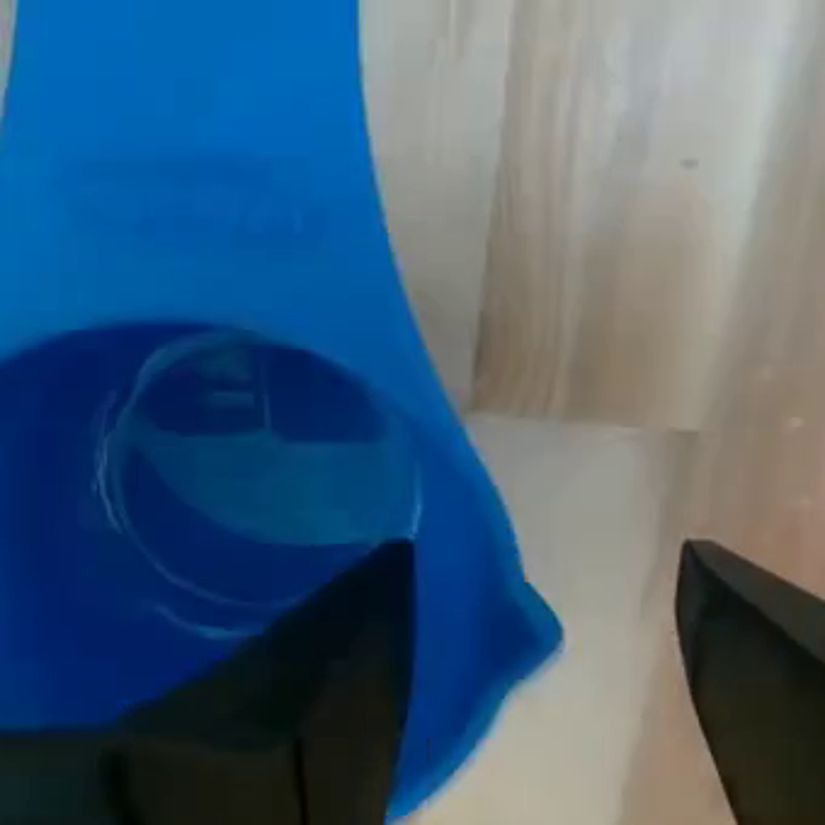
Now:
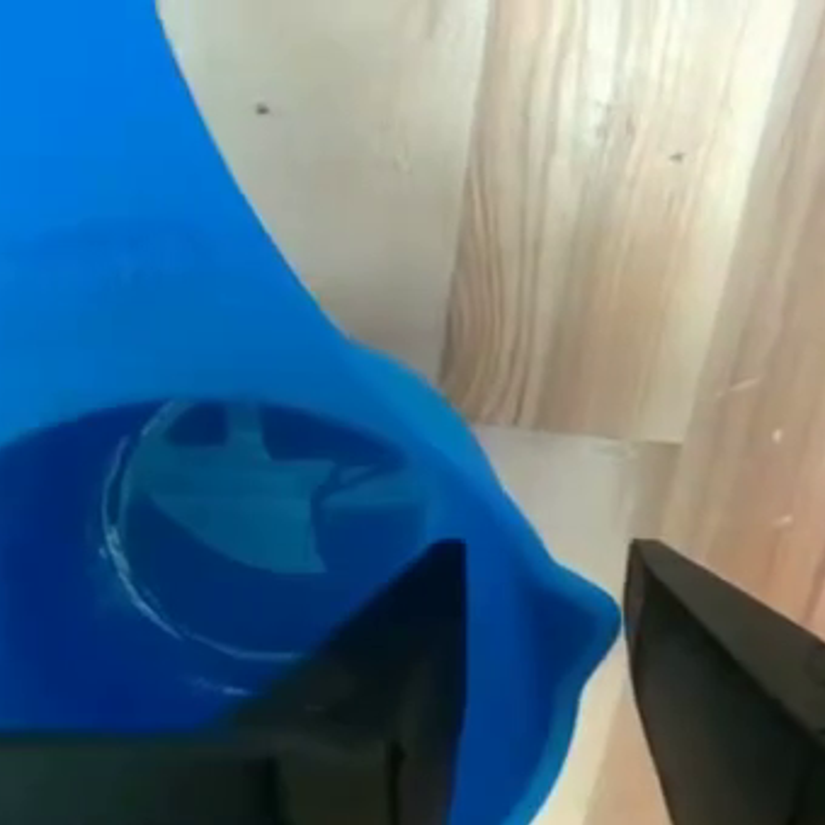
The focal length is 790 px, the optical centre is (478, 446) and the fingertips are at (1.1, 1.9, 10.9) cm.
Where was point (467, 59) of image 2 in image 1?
[492, 85]
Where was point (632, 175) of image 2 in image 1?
[646, 184]
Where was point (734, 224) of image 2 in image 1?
[744, 225]
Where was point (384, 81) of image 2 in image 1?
[419, 108]
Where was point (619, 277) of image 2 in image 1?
[637, 281]
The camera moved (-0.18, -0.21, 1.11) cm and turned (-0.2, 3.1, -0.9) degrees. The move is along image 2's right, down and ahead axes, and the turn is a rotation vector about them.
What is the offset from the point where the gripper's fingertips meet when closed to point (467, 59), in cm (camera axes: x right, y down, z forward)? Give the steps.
Match in image 1: (492, 85)
Lens distortion: small
Corrected for the turn = (492, 85) rotated by (0.2, -3.1, 0.9) degrees = (455, 81)
Parallax in y = 81 − 59 = 22 px
Pixels from centre = 81 − 446 = -365 px
Depth = (focal length × move down − pixels from centre × move ahead) / parallax = (790 × (-0.21) − (-365) × 1.11) / 22 = (-165.9 − (-405.15)) / 22 = 239.25 / 22 = 10.9 cm
Right of the camera = (x − centre x) × depth / focal length = (467 − 478) × 10.9 / 790 = -0.2 cm
Down from the camera = (y − centre y) × depth / focal length = (59 − 446) × 10.9 / 790 = -5.3 cm
Offset = (right, down, depth) − fingertips = (-0.2, -5.3, 10.9) − (1.1, 1.9, 10.9) = (-1.3, -7.2, 0.0) cm
Would the fingertips close on that exact spot? no
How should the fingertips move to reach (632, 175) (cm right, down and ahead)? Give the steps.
Match in image 1: (646, 184)
Lens distortion: small
Corrected for the turn = (646, 184) rotated by (0.2, -3.1, 0.9) degrees = (606, 186)
Parallax in x = 606 − 632 = -26 px
Pixels from centre = 606 − 478 = 128 px
Depth = (focal length × move right − pixels from centre × move ahead) / parallax = (790 × (-0.18) − 128 × 1.11) / (-26) = (-142.2 − 142.08) / (-26) = -284.28 / (-26) = 10.9 cm
Right of the camera = (x − centre x) × depth / focal length = (632 − 478) × 10.9 / 790 = 2.1 cm
Down from the camera = (y − centre y) × depth / focal length = (175 − 446) × 10.9 / 790 = -3.7 cm
Offset = (right, down, depth) − fingertips = (2.1, -3.7, 10.9) − (1.1, 1.9, 10.9) = (1.0, -5.6, 0.0) cm
Would the fingertips close on that exact spot? no
